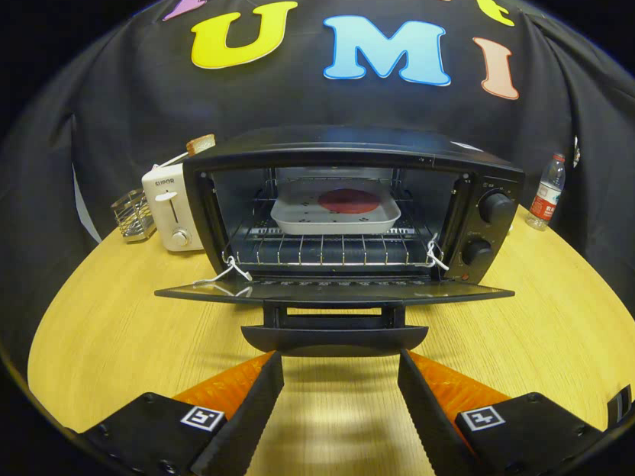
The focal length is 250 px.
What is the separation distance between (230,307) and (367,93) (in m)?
0.675

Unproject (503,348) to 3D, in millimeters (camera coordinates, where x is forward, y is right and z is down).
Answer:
(191, 201, 135)

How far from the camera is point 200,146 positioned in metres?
0.388

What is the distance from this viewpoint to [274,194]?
16.83 inches

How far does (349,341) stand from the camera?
127 millimetres

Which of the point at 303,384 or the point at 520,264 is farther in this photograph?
the point at 520,264

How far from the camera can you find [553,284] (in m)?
0.264

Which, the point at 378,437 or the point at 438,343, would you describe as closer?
the point at 378,437

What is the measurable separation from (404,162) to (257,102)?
58.6 centimetres

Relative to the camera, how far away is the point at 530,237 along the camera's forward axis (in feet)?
1.289

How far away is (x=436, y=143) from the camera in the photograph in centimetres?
25.6

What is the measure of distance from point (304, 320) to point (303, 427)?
0.118 metres

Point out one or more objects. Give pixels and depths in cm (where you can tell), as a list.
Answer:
- wire rack (332, 249)
- pale wooden worktop (538, 335): 19.3 cm
- white pop-up toaster (172, 209): 33.6 cm
- toaster oven door (333, 292)
- black toaster oven (355, 205)
- plastic water bottle (546, 192)

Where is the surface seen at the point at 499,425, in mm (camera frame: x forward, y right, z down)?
(40, 56, 68)

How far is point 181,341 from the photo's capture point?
0.758 ft

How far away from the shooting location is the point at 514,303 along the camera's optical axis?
0.809 feet

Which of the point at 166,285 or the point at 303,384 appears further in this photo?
the point at 166,285
